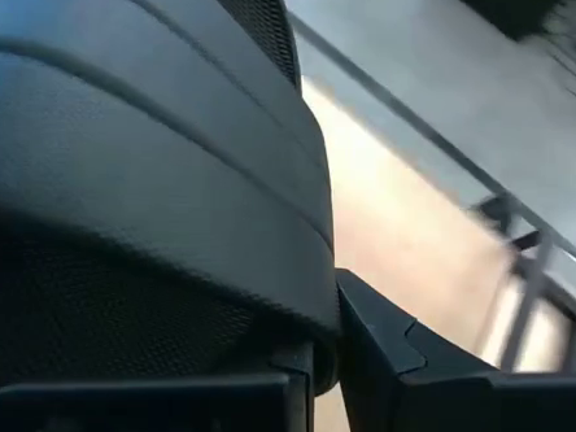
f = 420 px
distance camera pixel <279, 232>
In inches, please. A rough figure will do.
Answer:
Approximately 3 inches.
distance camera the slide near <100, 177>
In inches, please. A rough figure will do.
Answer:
Approximately 2 inches.
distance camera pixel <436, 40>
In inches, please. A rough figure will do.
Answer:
Approximately 82 inches.
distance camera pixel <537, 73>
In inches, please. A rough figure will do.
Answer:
Approximately 90 inches.
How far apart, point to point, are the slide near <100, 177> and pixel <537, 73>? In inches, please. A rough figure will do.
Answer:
Around 108 inches, point to point.
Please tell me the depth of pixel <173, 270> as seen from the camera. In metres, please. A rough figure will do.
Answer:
0.06 metres from the camera.
